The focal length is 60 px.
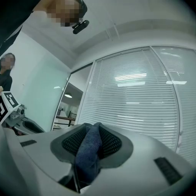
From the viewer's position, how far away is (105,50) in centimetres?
114.1

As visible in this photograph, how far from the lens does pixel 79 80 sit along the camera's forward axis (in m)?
2.157

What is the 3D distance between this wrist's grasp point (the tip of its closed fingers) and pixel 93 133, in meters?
0.023

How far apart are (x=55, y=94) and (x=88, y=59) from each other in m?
1.267

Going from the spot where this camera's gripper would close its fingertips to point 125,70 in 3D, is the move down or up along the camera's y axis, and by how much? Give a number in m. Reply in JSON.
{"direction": "up", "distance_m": 0.422}

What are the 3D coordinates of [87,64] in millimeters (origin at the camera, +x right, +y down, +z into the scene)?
(-236, -826, 1255)

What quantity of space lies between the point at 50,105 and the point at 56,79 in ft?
2.307

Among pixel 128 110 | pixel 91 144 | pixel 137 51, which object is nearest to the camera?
pixel 91 144

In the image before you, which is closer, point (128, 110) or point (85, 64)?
point (128, 110)

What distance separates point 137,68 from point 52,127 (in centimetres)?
206.8

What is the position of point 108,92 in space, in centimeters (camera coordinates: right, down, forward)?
(13.3, -6.5, 71.8)

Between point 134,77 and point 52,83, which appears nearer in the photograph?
point 134,77

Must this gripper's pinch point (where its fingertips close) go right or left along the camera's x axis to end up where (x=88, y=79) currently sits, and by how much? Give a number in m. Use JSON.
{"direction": "left", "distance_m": 0.150}

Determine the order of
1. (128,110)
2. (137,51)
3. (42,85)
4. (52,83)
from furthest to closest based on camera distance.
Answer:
(52,83) → (42,85) → (137,51) → (128,110)

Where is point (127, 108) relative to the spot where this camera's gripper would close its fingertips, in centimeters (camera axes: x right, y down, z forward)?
(31.0, 5.4, 42.9)

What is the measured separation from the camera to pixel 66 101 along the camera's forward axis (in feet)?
9.992

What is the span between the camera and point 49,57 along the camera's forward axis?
103.8 centimetres

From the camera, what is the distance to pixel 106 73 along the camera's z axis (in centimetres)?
87.4

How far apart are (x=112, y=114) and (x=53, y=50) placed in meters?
2.288

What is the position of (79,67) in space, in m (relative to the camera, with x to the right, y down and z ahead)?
(-0.518, -0.842, 1.430)

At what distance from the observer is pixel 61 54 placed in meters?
1.373

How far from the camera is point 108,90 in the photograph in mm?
729

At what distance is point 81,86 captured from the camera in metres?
2.277

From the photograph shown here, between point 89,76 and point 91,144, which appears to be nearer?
point 91,144

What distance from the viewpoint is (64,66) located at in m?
1.463

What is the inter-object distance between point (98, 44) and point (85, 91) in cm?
180.9

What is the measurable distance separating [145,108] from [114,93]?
1.204 feet
